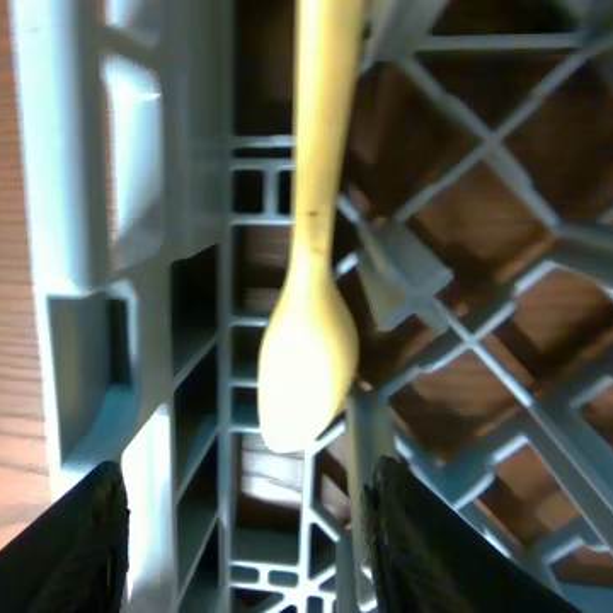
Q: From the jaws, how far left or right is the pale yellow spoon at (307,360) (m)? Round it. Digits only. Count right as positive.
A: +0.02
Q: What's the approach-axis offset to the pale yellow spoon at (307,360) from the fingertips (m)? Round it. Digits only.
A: 0.06
